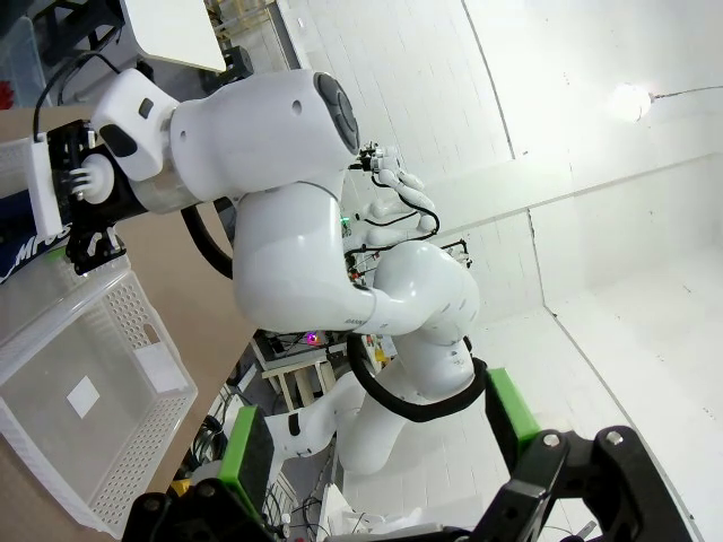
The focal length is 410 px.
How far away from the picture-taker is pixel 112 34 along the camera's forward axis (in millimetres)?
1444

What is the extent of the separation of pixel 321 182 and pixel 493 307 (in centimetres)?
404.6

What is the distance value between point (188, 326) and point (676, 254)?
4.86 metres

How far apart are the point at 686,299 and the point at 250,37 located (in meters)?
4.79

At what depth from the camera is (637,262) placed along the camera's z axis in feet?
12.07

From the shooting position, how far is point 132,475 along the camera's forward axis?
437 mm

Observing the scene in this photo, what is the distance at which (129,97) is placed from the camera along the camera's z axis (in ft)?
0.83

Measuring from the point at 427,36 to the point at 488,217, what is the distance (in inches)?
69.68

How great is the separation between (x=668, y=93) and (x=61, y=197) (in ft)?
15.48

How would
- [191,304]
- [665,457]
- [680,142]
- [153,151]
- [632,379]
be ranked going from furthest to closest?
[680,142]
[632,379]
[665,457]
[191,304]
[153,151]

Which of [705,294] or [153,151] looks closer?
[153,151]

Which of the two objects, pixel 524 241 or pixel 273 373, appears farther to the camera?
pixel 524 241

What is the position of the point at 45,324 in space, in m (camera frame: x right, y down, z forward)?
(-0.359, 0.052, 0.381)

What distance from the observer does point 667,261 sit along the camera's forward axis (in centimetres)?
362.6

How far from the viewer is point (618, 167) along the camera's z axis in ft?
11.02

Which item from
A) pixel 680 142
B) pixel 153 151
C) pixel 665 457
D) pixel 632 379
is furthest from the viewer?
pixel 680 142

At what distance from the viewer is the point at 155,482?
515 mm

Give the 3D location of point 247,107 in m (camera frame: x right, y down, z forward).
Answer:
(-0.073, -0.117, 0.257)

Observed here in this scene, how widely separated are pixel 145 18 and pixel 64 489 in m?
0.96

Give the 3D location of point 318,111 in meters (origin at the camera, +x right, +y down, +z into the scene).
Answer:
(-0.024, -0.112, 0.256)

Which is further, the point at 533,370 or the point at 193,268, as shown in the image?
the point at 533,370

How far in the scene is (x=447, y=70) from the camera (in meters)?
3.24

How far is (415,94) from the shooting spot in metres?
3.36
